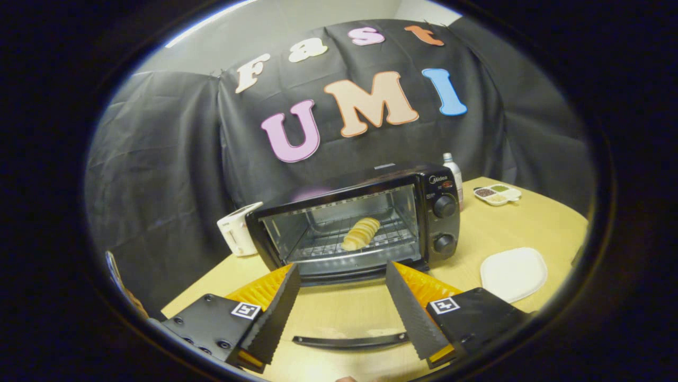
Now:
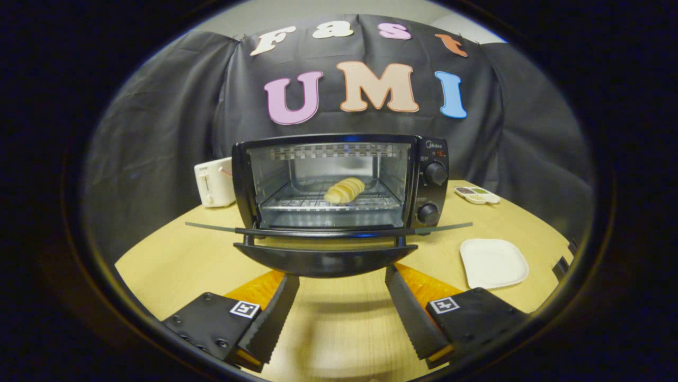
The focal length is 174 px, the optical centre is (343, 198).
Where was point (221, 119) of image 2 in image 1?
[230, 165]
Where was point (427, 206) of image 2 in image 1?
[442, 237]
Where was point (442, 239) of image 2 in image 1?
[464, 259]
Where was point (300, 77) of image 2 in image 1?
[292, 110]
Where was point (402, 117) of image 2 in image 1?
[405, 129]
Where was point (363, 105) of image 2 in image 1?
[363, 126]
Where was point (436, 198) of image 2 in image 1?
[450, 228]
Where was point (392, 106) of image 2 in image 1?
[392, 120]
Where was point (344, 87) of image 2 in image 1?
[339, 112]
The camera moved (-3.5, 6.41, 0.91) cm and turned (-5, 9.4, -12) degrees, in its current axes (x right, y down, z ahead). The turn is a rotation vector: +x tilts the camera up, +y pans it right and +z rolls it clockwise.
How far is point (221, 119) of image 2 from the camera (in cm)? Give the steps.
In image 1: (230, 165)
Lens distortion: too large to triangulate
Estimated depth ≈ 66.9 cm
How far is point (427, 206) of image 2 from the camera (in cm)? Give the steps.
In image 1: (442, 237)
Lens distortion: too large to triangulate
Estimated depth ≈ 25.7 cm
